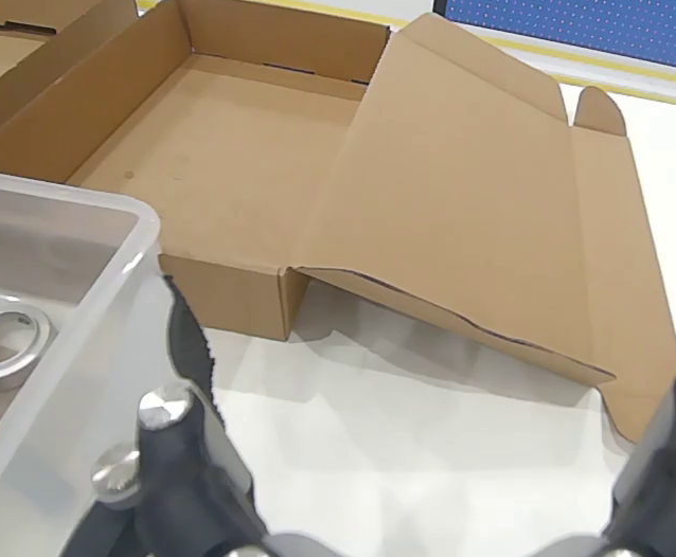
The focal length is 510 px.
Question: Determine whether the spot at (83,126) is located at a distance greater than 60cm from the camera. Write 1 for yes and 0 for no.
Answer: 0

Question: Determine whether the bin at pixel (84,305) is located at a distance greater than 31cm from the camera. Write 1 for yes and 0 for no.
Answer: 0

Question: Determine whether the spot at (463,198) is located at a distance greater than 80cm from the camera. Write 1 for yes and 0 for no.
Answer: 0

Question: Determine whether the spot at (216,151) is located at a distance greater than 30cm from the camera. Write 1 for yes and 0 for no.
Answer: 1

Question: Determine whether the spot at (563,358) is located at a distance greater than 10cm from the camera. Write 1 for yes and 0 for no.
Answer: 1

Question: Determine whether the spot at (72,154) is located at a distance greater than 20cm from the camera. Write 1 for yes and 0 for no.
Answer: 1

